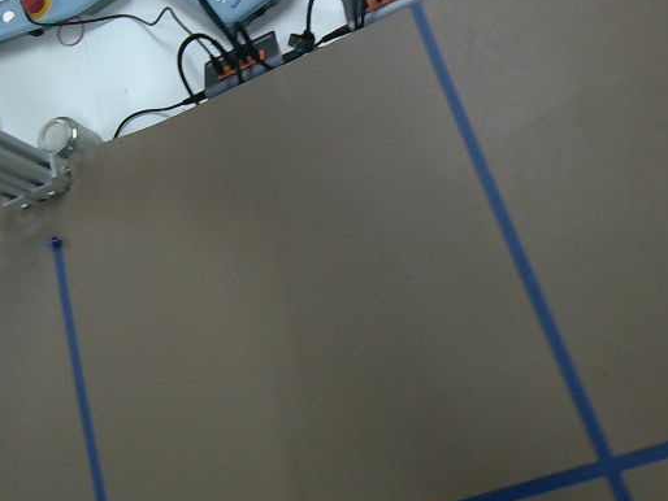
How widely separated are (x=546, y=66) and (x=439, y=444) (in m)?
0.307

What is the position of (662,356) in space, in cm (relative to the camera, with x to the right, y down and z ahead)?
(22.4, 7.2, 41.6)

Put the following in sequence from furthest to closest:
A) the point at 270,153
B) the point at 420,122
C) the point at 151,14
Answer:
the point at 151,14 → the point at 270,153 → the point at 420,122

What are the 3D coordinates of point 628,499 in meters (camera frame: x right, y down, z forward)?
(0.195, 0.165, 0.403)

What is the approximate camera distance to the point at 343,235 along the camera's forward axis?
50.2 cm

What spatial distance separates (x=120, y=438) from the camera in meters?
0.522

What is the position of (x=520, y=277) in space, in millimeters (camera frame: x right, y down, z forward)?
(140, 20, 454)

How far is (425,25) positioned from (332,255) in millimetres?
218

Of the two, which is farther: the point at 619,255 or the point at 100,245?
the point at 100,245

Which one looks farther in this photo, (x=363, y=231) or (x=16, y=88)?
(x=16, y=88)

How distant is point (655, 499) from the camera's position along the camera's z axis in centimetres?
39.9

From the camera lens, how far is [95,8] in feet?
2.504

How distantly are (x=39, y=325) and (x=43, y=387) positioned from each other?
59 millimetres

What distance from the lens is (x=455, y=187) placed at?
48.3 cm

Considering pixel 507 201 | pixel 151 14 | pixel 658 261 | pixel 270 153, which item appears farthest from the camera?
pixel 151 14

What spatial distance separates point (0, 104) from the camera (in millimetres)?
789

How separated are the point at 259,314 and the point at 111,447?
17.6 centimetres

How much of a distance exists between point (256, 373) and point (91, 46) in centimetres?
51.5

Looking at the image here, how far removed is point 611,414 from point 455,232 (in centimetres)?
16.8

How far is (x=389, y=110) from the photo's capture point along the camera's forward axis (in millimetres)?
515

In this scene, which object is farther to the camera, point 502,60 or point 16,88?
point 16,88

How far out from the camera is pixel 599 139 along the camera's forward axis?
0.459 meters

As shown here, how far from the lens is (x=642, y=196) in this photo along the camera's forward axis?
1.448ft
